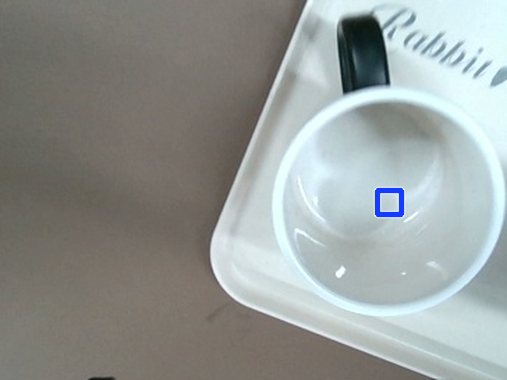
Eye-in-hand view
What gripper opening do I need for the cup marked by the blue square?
9.7 cm.
